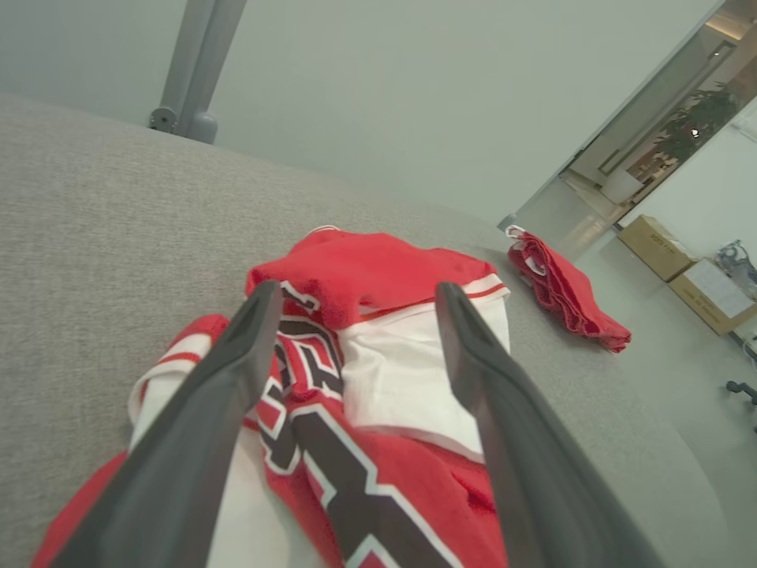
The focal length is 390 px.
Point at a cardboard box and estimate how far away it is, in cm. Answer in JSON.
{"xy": [646, 237], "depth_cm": 278.5}
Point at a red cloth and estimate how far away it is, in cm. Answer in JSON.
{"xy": [562, 289], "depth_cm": 38.3}
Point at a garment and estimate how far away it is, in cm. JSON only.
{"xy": [373, 454], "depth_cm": 11.4}
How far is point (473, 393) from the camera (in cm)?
8.2
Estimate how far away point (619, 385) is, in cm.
39.8
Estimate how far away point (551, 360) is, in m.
0.343
